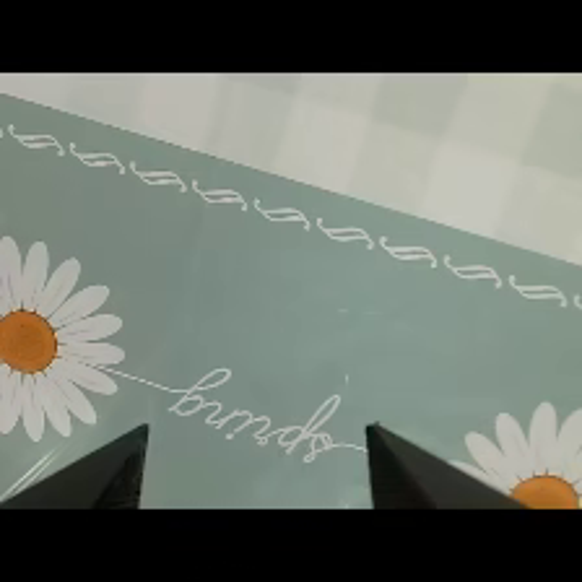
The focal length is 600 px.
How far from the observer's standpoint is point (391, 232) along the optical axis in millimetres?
330

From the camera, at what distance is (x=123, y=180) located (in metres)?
0.34

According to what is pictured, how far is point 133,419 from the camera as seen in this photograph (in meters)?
0.38

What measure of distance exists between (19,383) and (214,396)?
12.6 cm

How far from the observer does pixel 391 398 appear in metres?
0.35

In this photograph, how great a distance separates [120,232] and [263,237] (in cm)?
8.4

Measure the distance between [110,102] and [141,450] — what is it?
0.22 meters

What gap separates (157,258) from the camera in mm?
349

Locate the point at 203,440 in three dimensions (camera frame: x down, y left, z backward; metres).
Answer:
(0.074, 0.031, -0.376)

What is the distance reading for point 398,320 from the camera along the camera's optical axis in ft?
1.12

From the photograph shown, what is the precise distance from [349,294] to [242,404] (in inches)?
3.69

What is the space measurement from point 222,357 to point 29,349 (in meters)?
0.12

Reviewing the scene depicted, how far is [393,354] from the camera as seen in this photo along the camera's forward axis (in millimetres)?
348

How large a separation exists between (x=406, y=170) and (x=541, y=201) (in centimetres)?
7.3

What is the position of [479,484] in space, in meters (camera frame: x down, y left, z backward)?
(0.040, -0.056, -0.146)

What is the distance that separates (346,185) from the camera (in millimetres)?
326

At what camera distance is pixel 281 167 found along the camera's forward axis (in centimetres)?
32.7

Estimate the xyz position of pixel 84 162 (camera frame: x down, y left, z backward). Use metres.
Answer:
(-0.092, 0.096, -0.339)
